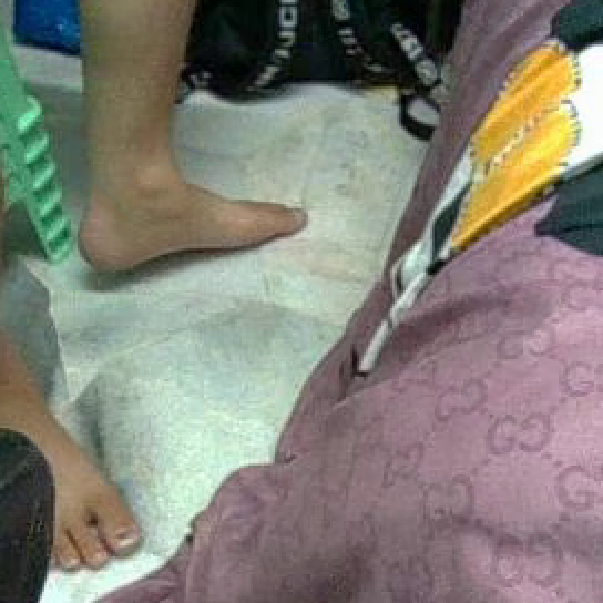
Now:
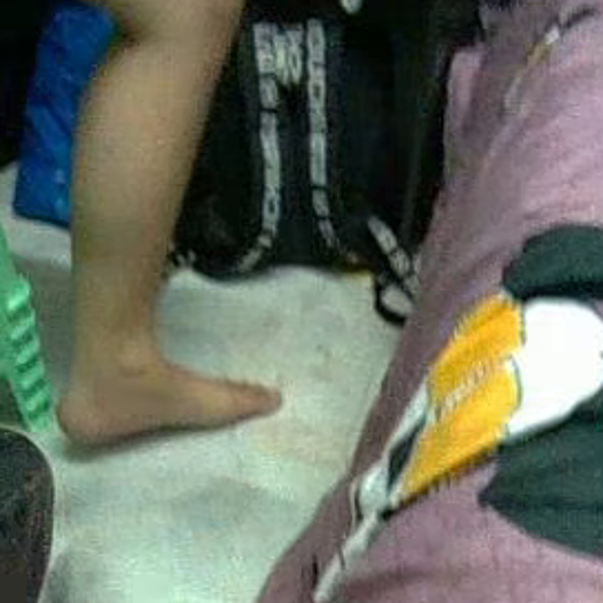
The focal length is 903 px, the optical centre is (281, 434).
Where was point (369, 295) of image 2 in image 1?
[394, 109]
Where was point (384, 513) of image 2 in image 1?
[433, 267]
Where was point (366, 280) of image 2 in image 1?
[391, 94]
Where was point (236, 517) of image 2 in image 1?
[265, 338]
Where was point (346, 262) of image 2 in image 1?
[369, 75]
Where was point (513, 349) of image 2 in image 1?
[567, 93]
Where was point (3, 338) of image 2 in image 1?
[16, 160]
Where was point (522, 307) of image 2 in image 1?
[575, 53]
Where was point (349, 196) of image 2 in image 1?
out of view
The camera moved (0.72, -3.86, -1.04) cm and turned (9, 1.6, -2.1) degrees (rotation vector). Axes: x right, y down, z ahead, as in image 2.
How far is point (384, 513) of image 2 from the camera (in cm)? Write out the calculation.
In image 1: (433, 267)
Lens distortion: small
Corrected for the turn = (433, 267) rotated by (-9, -1.6, 2.1) degrees = (408, 416)
Disparity in y = 416 − 513 = -97 px
Pixels from centre = 416 − 434 = -18 px
Depth = (focal length × move down − pixels from centre × move ahead) / disparity = (903 × (-3.86) − (-18) × (-1.04)) / (-97) = (-3485.58 − 18.72) / (-97) = -3504.3 / (-97) = 36.1 cm
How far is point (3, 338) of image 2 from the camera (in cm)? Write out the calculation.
In image 1: (16, 160)
Lens distortion: small
Corrected for the turn = (16, 160) rotated by (-9, -1.6, 2.1) degrees = (6, 298)
Disparity in y = 298 − 338 = -40 px
Pixels from centre = 298 − 434 = -136 px
Depth = (focal length × move down − pixels from centre × move ahead) / disparity = (903 × (-3.86) − (-136) × (-1.04)) / (-40) = (-3485.58 − 141.44) / (-40) = -3627.02 / (-40) = 90.7 cm
